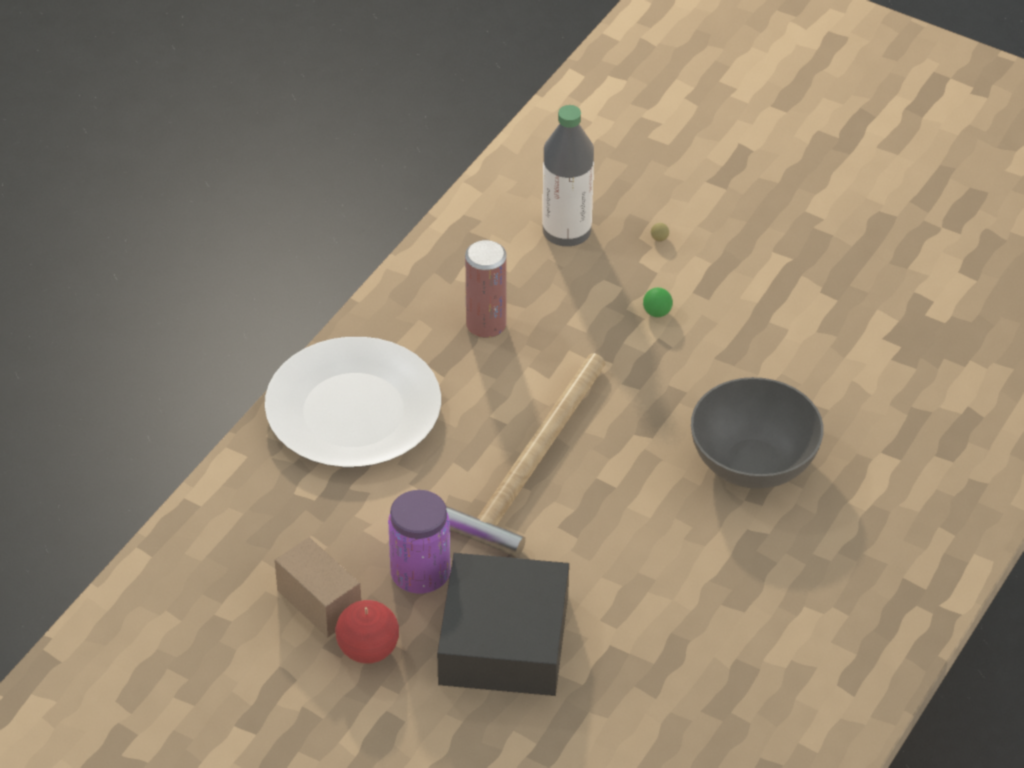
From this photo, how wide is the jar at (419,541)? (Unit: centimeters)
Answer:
7 cm.
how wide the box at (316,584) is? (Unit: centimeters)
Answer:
10 cm.
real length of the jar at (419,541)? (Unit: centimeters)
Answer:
13 cm.
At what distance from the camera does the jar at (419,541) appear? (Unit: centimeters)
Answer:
329 cm.
